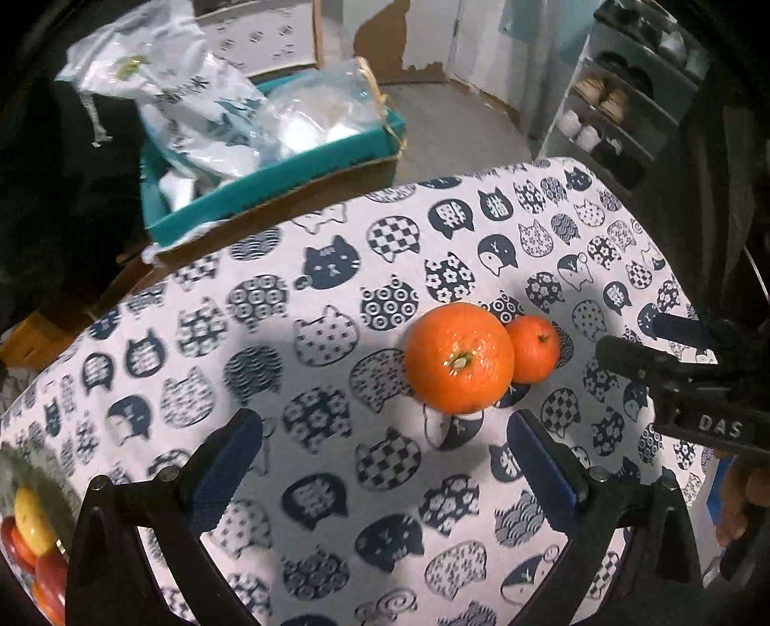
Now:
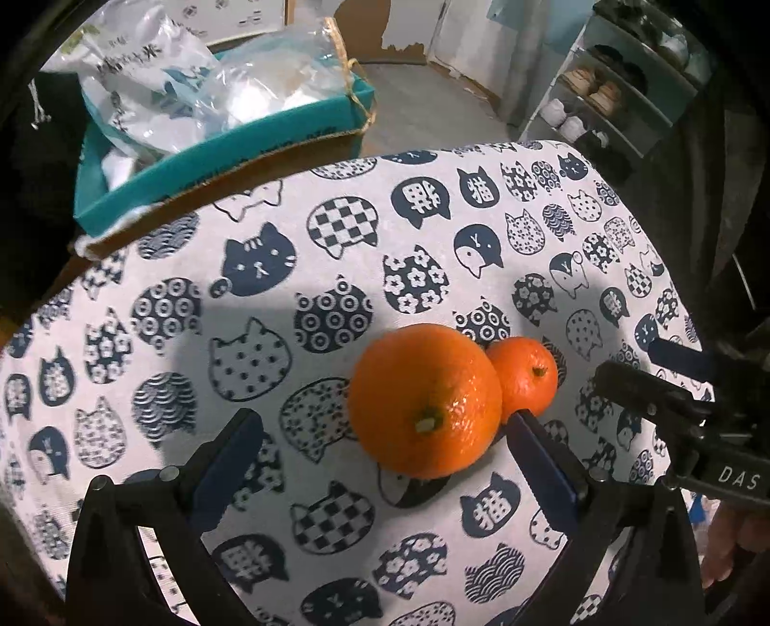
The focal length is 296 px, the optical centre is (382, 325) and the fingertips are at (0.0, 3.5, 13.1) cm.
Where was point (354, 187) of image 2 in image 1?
[400, 208]
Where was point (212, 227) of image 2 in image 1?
[293, 238]
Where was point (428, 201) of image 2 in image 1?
[456, 218]
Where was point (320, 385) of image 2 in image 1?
[380, 354]
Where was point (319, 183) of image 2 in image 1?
[373, 206]
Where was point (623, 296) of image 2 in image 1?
[625, 289]
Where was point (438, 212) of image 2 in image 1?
[464, 226]
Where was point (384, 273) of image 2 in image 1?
[426, 272]
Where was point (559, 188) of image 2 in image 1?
[566, 199]
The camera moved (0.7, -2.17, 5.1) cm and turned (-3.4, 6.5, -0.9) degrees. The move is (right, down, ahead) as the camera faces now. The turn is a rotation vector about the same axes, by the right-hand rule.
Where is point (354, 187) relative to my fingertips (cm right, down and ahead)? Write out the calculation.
Match in image 1: (400, 208)
Lens distortion: too large to triangulate
Estimated depth ≈ 15.9 cm
Right of the camera ≈ -1.7 cm
Down from the camera ≈ -8.1 cm
From the fingertips = (right, down, depth) − fingertips = (-1.7, -8.1, 15.9) − (0.0, 3.5, 13.1) = (-1.7, -11.6, 2.8) cm
If I closed now, would that point be between the fingertips? no
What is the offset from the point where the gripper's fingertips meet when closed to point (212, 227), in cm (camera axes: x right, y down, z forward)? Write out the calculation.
Match in image 1: (293, 238)
Lens distortion: too large to triangulate
Estimated depth ≈ 13.2 cm
Right of the camera ≈ -9.0 cm
Down from the camera ≈ -5.2 cm
From the fingertips = (right, down, depth) − fingertips = (-9.0, -5.2, 13.2) − (0.0, 3.5, 13.1) = (-9.0, -8.7, 0.1) cm
If I closed now, would that point be between the fingertips? no
